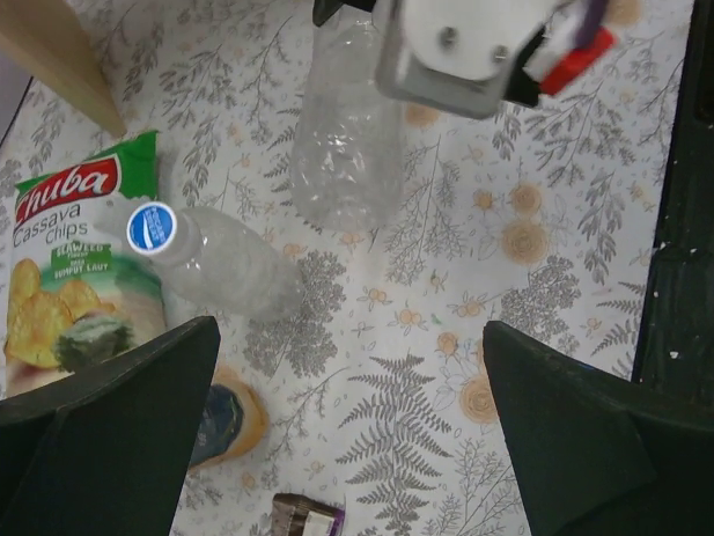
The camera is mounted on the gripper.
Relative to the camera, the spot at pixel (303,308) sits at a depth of 433mm.
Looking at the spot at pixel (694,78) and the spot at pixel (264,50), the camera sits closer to the spot at pixel (694,78).
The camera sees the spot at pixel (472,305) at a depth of 412mm.
